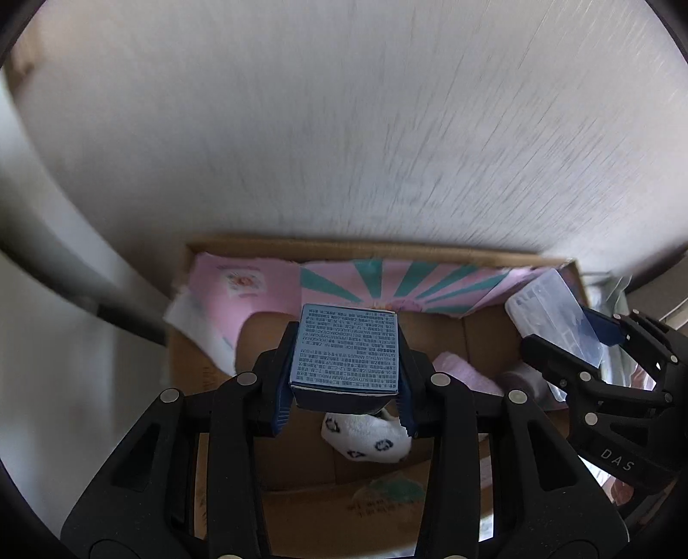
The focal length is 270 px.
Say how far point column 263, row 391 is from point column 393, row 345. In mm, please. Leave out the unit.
47
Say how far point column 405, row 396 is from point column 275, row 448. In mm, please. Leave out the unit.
161
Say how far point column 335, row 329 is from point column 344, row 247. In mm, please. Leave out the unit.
65
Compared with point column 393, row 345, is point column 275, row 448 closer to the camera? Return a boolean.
False
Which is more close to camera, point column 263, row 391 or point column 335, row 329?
point column 263, row 391
